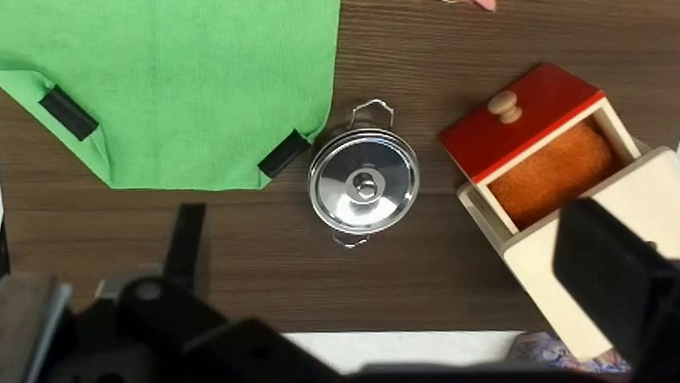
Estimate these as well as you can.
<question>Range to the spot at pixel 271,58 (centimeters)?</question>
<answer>54.1 centimeters</answer>
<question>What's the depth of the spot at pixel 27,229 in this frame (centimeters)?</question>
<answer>56.8 centimeters</answer>
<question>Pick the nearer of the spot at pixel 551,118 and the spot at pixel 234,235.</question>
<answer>The spot at pixel 551,118</answer>
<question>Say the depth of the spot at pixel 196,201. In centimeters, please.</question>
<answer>58.9 centimeters</answer>
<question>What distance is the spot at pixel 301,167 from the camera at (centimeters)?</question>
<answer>59.0 centimeters</answer>
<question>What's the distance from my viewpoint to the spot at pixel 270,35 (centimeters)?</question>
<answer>53.2 centimeters</answer>
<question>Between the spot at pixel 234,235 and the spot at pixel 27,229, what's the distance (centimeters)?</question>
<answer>19.1 centimeters</answer>
